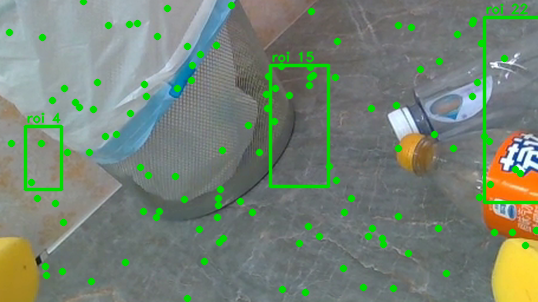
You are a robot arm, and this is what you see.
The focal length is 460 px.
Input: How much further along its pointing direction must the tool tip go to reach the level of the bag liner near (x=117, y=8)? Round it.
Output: About 26 centimeters
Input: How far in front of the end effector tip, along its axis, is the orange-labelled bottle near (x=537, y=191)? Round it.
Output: About 14 centimeters
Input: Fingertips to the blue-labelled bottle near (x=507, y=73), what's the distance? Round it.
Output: About 33 centimeters
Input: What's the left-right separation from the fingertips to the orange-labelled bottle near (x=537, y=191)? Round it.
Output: 16 centimeters to the right
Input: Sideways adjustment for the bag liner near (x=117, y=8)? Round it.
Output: 11 centimeters to the left
